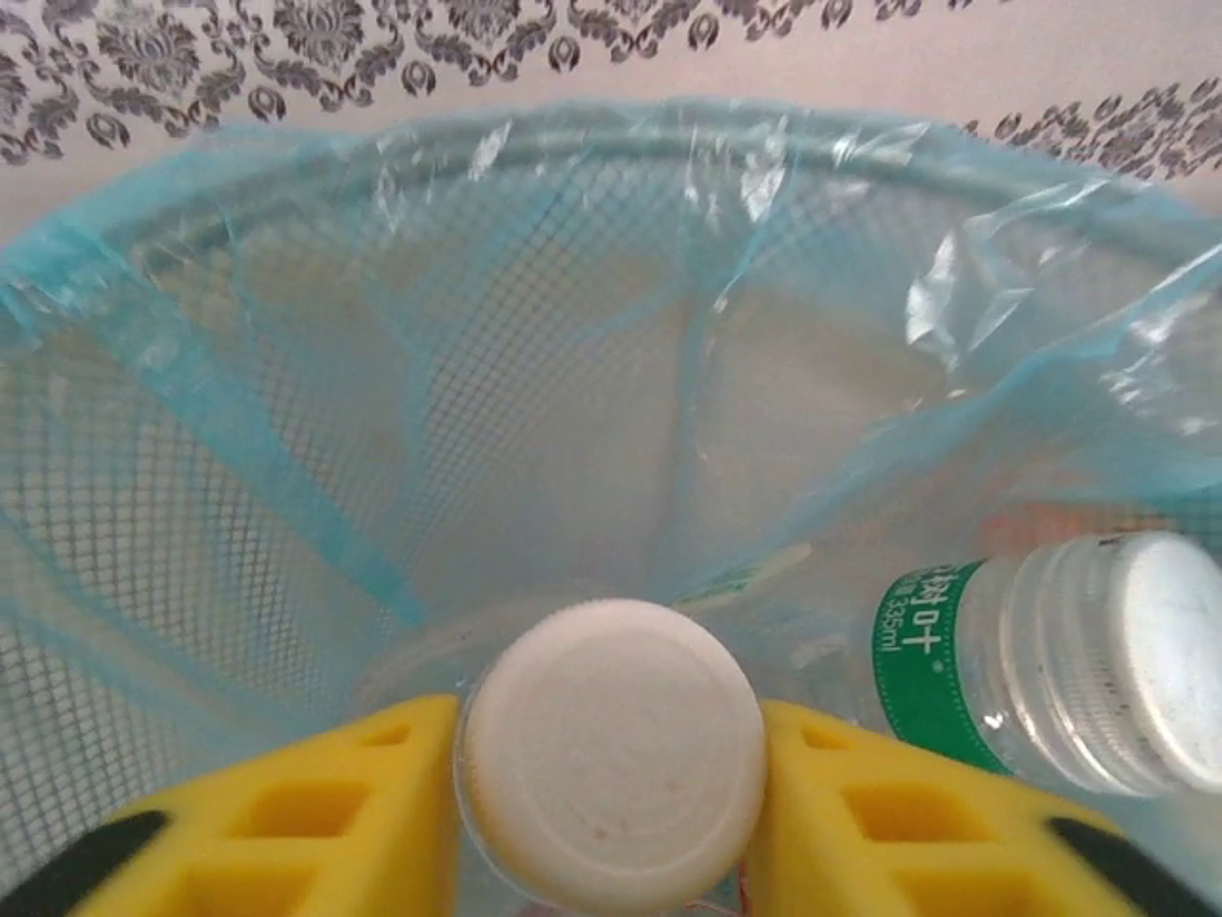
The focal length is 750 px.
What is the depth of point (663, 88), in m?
0.329
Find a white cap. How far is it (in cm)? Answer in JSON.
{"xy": [613, 765], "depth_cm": 7.6}
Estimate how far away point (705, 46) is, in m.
0.316
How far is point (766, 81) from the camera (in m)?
0.338
